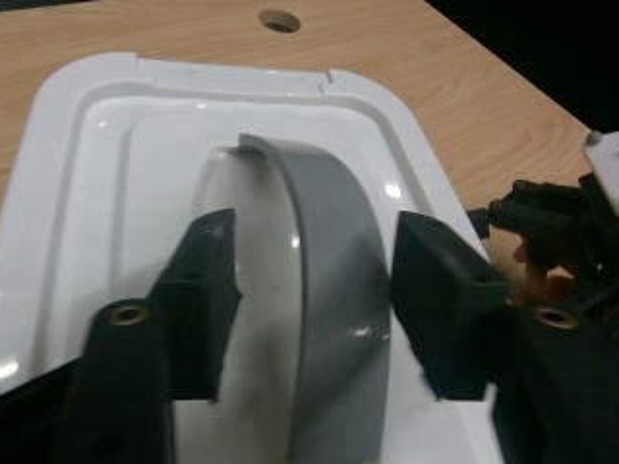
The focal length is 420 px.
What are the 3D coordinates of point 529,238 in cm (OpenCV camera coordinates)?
(14.0, 0.4, 27.9)

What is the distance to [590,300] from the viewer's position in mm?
230

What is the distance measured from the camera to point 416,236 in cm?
9.3

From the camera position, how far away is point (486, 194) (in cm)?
40.2

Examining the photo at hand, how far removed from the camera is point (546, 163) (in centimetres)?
45.4

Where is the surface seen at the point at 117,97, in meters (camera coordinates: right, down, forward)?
(-0.082, -0.058, 0.173)

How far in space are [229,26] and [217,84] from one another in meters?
0.313

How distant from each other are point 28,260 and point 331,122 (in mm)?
146

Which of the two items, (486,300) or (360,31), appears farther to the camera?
(360,31)

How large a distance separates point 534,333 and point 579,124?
54.7 cm

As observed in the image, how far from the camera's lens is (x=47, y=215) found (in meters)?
0.129

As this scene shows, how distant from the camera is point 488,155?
0.436m

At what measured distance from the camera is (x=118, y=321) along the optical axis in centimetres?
6.7

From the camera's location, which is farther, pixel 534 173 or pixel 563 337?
pixel 534 173

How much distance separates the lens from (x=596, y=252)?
0.244 meters

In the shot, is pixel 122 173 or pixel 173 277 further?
pixel 122 173

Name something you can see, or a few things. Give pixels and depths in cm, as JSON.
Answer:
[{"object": "white plastic lid", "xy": [78, 194], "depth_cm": 14.3}]

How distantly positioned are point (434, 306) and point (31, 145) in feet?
0.468
